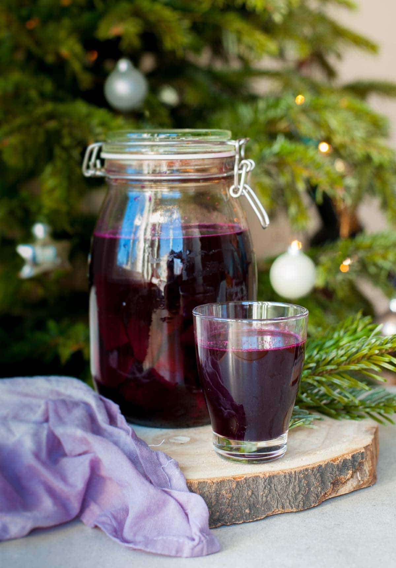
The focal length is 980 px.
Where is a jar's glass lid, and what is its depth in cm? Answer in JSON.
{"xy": [168, 144], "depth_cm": 70.2}
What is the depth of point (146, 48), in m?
0.99
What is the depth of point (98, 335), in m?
0.74
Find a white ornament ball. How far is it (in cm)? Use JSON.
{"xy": [292, 273], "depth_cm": 86.9}
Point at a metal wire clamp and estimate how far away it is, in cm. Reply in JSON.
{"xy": [243, 184], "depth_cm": 71.3}
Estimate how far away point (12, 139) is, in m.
0.85
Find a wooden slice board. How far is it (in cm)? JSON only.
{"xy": [276, 479], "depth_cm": 64.9}
